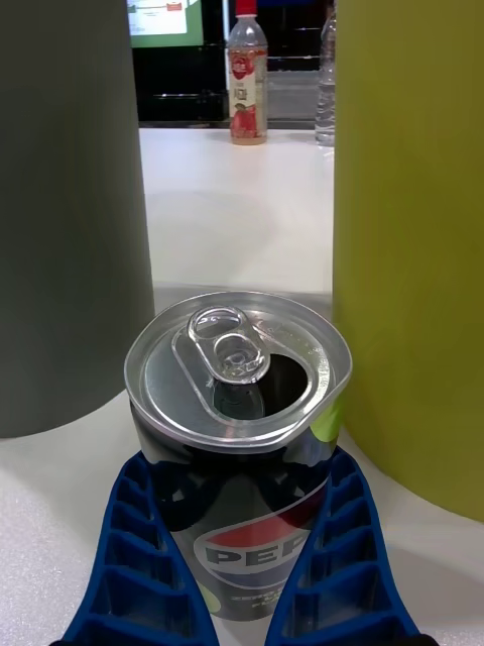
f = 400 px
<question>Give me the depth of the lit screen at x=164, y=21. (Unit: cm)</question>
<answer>275.8</answer>
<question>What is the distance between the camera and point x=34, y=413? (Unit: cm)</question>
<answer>21.8</answer>
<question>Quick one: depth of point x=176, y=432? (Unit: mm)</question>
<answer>96</answer>
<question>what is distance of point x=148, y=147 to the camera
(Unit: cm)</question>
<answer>72.7</answer>
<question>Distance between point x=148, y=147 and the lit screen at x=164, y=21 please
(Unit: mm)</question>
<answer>2748</answer>
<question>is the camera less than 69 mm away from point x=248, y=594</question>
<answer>no</answer>
